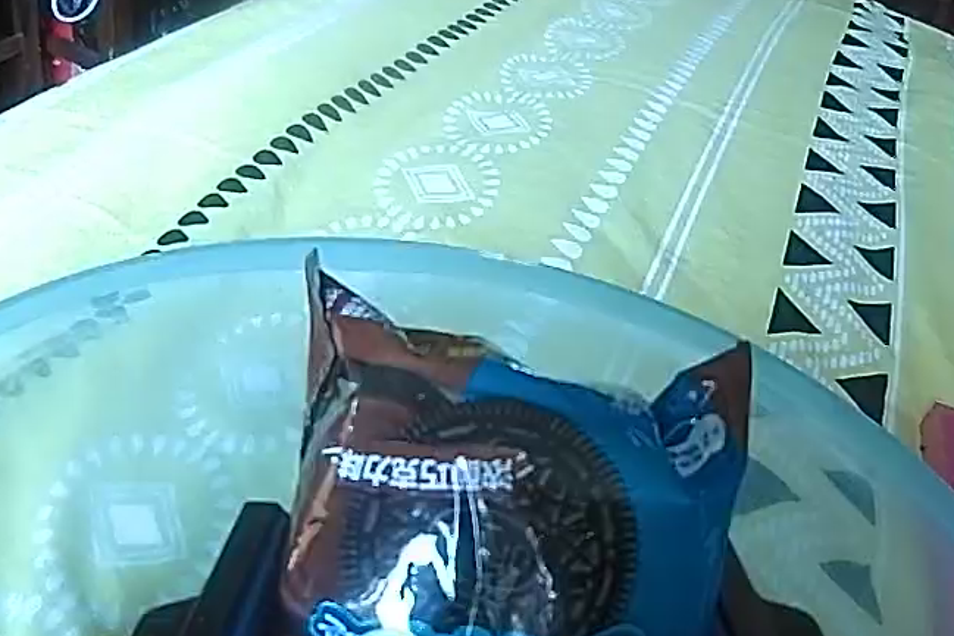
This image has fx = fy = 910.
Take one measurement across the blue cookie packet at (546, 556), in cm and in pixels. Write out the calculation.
Real span ≈ 4.7 cm
Edge pixels: (294, 510), (717, 588)
Span in pixels = √((717 − 294)² + (588 − 510)²) = 430 px
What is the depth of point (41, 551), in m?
0.289
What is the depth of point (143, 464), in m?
0.337
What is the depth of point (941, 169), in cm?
72.4
